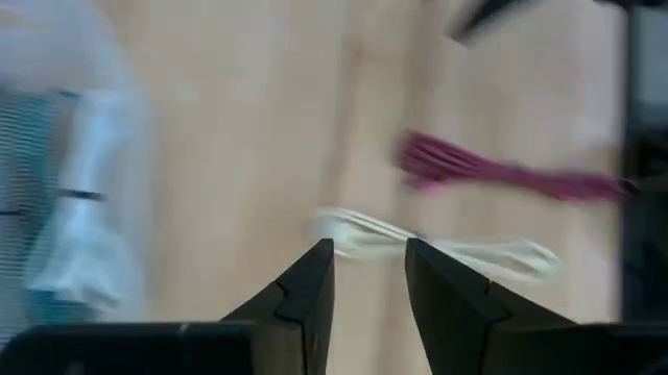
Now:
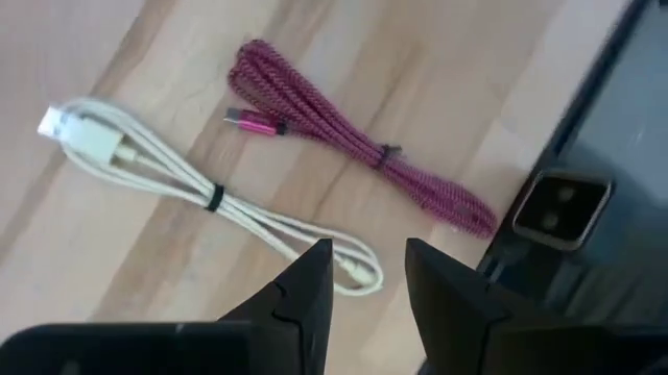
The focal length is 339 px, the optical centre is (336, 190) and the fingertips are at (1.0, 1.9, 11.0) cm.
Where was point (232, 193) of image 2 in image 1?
[426, 236]
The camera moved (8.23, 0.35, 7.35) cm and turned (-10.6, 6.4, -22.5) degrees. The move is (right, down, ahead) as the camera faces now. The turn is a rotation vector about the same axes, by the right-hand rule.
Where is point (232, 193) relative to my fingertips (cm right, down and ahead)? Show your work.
Same point in image 1: (426, 236)
Lens distortion: small
Without the rotation = (426, 236) rotated by (10.6, -6.4, 22.5) degrees = (375, 197)
Shift in x = 375 - 232 = 143 px
Pixels from centre = 375 - 336 = 39 px
Depth = (focal length * move right - pixels from centre * move ahead) / shift = (339 * 8.23 - 39 * 7.35) / 143 = (2789.97 - 286.65) / 143 = 2503.32 / 143 = 17.5 cm
Right of the camera = (x - centre x) * depth / focal length = (232 - 336) * 17.5 / 339 = -5.4 cm
Down from the camera = (y - centre y) * depth / focal length = (193 - 190) * 17.5 / 339 = 0.2 cm
From the fingertips = (right, down, depth) - fingertips = (-5.4, 0.2, 17.5) - (1.0, 1.9, 11.0) = (-6.4, -1.7, 6.5) cm
Between the fingers? no
